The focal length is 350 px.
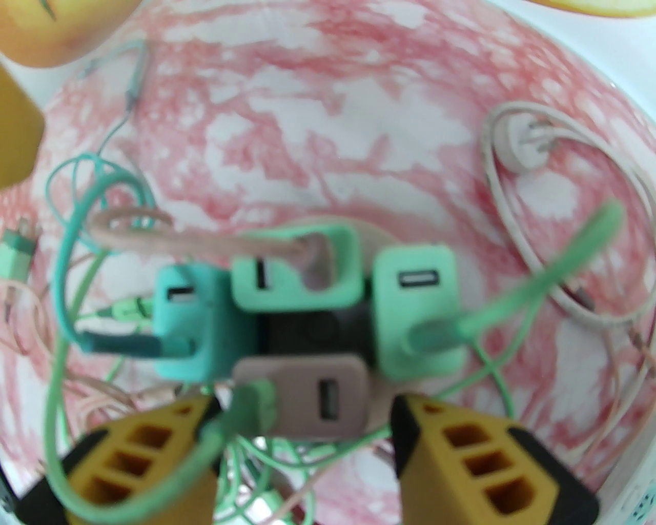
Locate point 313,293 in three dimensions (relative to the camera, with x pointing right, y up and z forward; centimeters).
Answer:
(0.2, -1.3, 9.9)

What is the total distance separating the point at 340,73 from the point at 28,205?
0.320 m

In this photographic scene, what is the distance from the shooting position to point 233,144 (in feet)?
0.704

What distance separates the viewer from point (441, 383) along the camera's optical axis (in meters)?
0.148

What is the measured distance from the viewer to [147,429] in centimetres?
6.9

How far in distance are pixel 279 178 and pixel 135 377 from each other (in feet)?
0.497

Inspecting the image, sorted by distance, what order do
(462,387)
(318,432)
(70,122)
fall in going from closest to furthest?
(318,432)
(462,387)
(70,122)

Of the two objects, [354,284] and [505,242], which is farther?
[505,242]

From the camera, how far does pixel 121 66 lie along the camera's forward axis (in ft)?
0.936

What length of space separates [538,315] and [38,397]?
1.185 feet

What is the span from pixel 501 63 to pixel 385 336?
23.3cm

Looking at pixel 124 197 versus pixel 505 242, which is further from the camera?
pixel 124 197

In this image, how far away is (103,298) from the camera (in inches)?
7.90

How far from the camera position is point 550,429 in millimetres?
126

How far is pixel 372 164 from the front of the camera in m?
0.191

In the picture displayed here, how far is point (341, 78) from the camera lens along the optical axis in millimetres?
215

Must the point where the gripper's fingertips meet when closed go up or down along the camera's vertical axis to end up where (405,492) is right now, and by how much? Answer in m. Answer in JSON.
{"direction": "down", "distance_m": 0.017}

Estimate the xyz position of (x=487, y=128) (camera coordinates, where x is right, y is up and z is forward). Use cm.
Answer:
(10.9, 7.3, 17.6)

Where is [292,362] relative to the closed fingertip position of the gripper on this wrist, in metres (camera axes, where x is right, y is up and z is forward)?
(-0.006, 0.017, 0.004)

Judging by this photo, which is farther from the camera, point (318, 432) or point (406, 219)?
point (406, 219)

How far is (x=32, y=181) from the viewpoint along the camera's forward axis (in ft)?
0.871

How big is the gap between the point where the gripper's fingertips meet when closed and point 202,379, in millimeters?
36

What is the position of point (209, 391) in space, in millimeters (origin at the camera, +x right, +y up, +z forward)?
(-51, -75, 163)

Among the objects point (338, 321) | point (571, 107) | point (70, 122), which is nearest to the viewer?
point (338, 321)

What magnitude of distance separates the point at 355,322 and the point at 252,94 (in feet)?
0.607

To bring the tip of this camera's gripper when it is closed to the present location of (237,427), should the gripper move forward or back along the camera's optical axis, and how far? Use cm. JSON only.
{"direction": "back", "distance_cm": 2.0}
